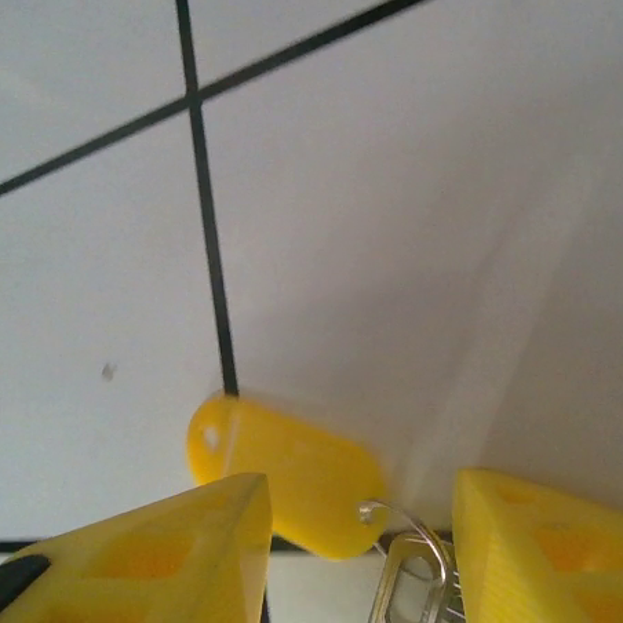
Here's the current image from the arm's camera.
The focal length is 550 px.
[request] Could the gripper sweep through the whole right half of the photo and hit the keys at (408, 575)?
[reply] yes
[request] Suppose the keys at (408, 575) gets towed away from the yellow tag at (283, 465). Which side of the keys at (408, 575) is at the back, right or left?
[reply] left
